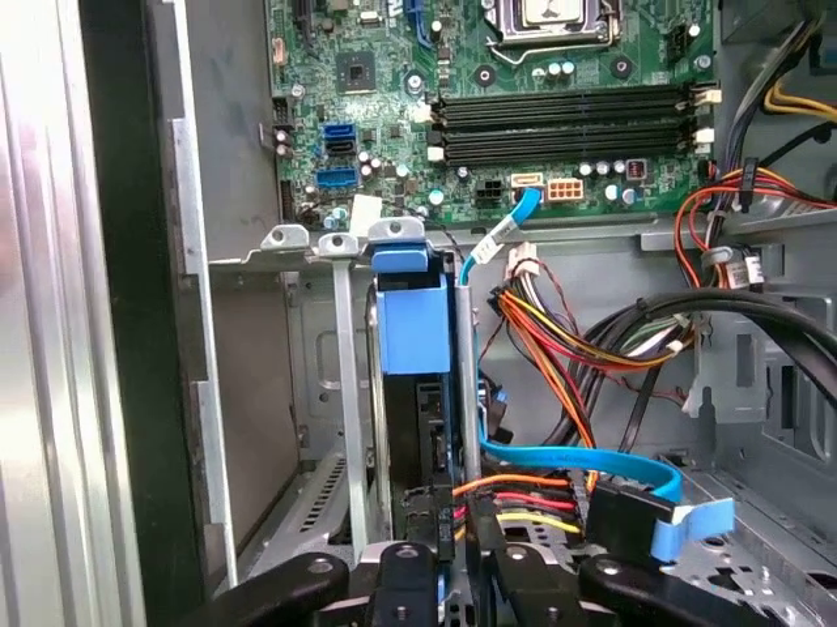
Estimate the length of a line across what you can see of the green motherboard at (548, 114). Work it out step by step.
True span ≈ 23.6 cm
Opposite edges: (275, 114), (709, 114)
Span in pixels = 709 - 275 = 434 px
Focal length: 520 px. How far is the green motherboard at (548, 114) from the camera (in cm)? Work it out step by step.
Depth = focal length * true span / span in pixels = 520 * 23.6 / 434 = 28.3 cm
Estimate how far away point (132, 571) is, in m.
0.155
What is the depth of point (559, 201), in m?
0.292
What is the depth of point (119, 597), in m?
0.156
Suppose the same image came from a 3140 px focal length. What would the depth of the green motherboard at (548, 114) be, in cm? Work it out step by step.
Depth = focal length * true span / span in pixels = 3140 * 23.6 / 434 = 170.7 cm
